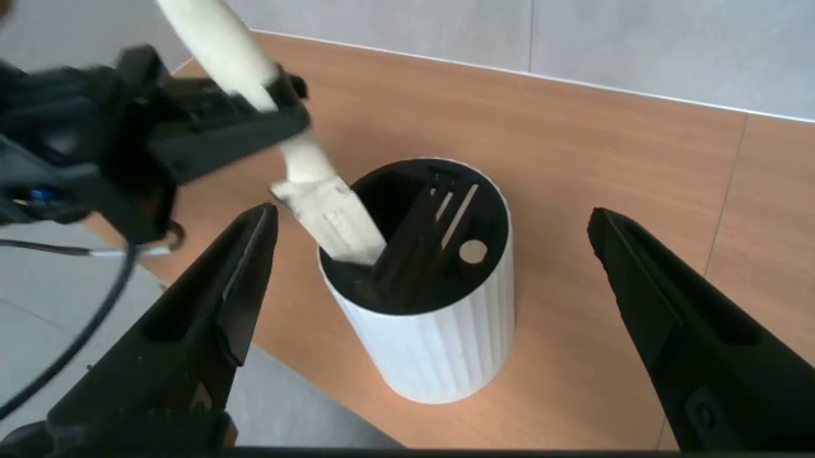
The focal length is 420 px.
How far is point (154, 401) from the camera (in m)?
0.063
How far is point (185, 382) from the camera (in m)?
0.070
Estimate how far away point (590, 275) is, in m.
0.476
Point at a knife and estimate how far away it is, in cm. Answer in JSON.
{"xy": [325, 210], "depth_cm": 27.2}
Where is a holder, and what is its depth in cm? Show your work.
Pixel: (446, 344)
Opposite edges: (327, 284), (513, 278)
Span in pixels = sqrt((513 - 327)^2 + (284 - 278)^2) = 186 px
Physical span: about 13.7 cm
Depth = focal length * physical span / span in pixels = 420 * 13.7 / 186 = 30.9 cm
